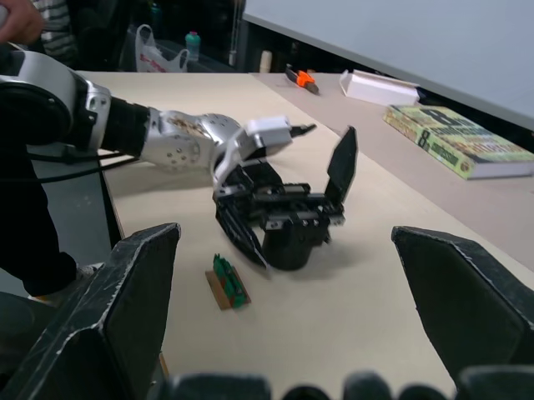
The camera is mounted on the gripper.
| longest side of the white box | 19.3 cm |
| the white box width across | 7.1 cm |
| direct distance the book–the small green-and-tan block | 51.0 cm |
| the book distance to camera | 57.5 cm |
